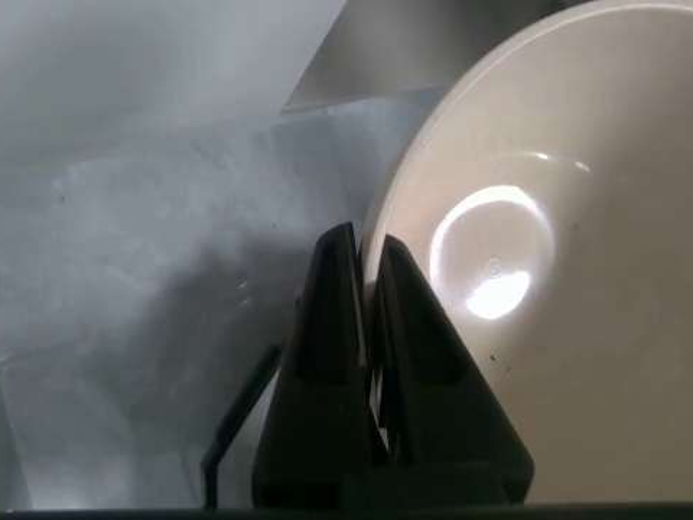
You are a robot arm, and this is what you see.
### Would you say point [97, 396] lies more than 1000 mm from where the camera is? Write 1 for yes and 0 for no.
0

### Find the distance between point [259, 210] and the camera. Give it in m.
Looks like 0.715 m.

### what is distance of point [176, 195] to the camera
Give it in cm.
It's 66.8 cm away.

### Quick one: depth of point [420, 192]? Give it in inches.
I'd say 5.7 in.

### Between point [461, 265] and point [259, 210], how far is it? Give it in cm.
Approximately 58.0 cm.

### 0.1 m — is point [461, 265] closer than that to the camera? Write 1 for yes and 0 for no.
0

